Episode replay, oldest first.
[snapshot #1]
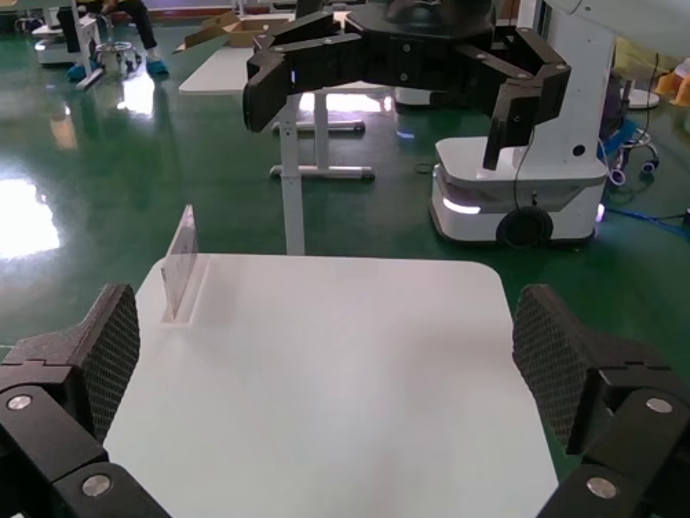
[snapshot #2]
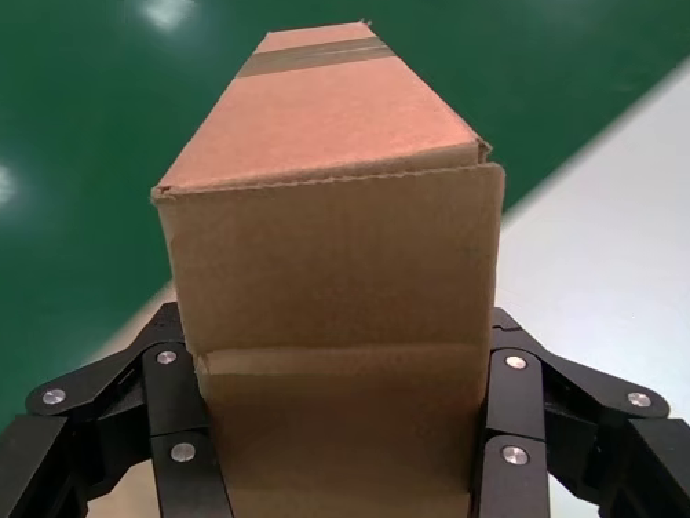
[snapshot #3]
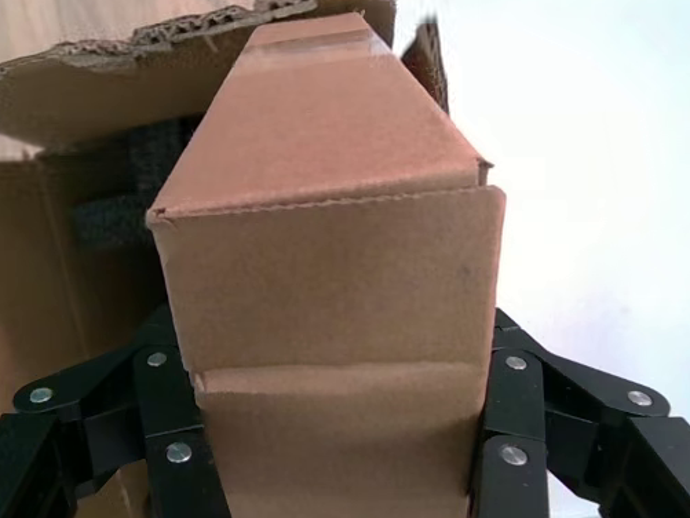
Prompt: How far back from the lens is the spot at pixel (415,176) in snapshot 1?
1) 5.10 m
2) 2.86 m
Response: 2

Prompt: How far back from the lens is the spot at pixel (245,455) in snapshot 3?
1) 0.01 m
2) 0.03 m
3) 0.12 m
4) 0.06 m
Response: 3

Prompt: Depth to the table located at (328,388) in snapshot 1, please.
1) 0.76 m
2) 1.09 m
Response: 1

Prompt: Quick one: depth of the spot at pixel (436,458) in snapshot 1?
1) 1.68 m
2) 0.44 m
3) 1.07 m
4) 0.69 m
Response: 4

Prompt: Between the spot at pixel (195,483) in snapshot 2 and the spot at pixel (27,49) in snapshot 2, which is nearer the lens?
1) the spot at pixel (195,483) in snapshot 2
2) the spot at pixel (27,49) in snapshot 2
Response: 1

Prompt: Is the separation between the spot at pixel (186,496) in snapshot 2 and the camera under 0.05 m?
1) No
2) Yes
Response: 1

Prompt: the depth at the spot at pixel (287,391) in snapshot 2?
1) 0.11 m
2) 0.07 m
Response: 1

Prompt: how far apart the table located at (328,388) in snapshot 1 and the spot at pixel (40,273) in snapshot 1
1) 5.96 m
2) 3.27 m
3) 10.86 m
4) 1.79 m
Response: 4

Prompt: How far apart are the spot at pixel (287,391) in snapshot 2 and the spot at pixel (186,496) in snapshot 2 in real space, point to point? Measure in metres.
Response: 0.03 m

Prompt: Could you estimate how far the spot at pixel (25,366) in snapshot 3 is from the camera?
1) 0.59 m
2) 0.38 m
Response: 2

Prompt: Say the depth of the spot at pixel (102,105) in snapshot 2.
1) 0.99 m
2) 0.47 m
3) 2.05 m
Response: 2

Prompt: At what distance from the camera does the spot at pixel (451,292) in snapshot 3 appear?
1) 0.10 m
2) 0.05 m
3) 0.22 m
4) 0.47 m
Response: 1

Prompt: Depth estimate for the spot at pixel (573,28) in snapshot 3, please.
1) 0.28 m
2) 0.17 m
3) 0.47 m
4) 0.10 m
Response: 3

